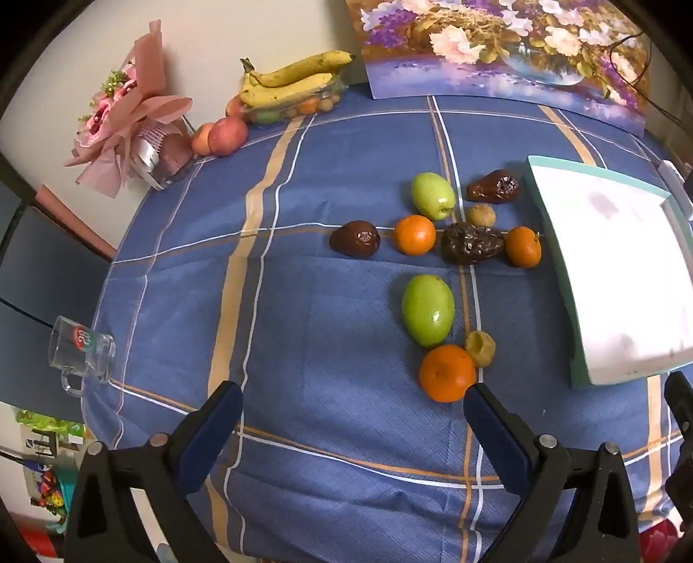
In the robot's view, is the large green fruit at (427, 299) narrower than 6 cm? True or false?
True

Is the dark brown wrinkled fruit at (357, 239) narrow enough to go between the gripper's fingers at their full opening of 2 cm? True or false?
False

